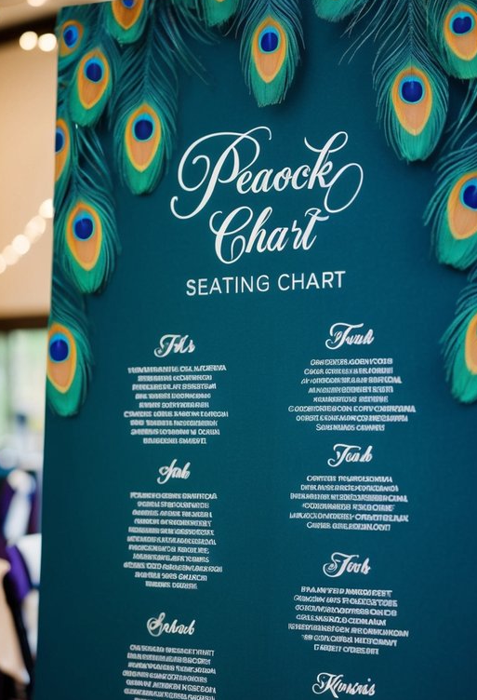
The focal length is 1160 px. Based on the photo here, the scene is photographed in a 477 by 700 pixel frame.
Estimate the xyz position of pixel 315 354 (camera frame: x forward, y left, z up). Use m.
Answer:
(2.29, -0.15, -0.01)

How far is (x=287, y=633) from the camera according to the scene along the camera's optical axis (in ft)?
7.36

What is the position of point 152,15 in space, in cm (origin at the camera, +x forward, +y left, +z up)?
(246, 18, 71)

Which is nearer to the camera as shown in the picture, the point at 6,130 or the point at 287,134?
the point at 287,134

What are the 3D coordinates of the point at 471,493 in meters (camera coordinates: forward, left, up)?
(2.15, -0.44, -0.27)

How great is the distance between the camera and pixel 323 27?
2312 mm

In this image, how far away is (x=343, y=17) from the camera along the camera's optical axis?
2295mm

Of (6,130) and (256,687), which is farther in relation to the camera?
(6,130)

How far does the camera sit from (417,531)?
218 centimetres

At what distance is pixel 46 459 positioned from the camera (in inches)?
98.1

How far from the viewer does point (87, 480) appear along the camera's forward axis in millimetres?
2445

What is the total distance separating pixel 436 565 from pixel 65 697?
83 cm

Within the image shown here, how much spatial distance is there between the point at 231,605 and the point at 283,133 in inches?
37.4

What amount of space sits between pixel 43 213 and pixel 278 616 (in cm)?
1048

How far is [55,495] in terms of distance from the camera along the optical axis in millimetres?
2467

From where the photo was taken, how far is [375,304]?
2243 mm

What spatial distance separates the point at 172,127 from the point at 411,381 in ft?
2.42

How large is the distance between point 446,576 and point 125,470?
2.29ft

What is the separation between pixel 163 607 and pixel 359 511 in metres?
0.45

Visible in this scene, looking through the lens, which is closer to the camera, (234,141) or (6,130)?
(234,141)

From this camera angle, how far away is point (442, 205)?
87.2 inches
